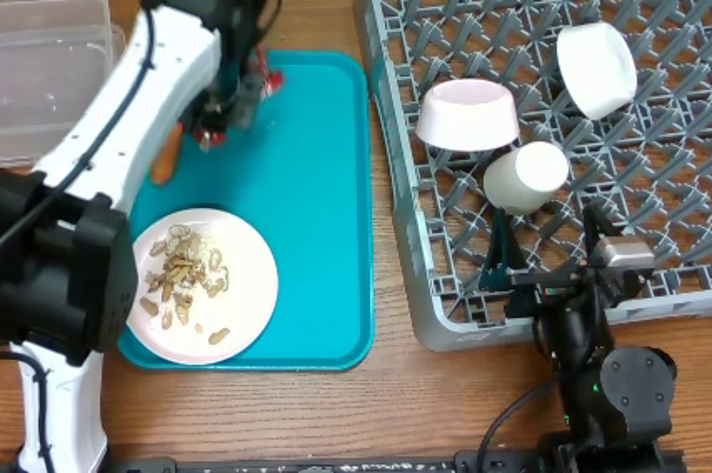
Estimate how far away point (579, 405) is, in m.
0.659
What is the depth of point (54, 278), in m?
0.513
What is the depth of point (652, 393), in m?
0.585
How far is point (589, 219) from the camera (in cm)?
75.8
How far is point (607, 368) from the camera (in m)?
0.593
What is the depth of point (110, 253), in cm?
47.1
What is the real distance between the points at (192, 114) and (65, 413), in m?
0.310
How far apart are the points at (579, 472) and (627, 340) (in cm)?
12.6
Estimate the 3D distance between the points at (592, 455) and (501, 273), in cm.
16.8
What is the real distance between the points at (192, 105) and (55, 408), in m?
0.308
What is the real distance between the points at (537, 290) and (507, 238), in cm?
5.6
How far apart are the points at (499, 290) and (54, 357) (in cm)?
40.8
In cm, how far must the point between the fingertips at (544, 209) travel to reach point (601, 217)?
5.3
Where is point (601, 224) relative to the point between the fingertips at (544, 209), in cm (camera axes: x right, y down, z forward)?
5.1, 1.4, -1.3
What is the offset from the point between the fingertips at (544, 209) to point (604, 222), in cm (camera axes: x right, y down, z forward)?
5.2, 1.2, -1.7
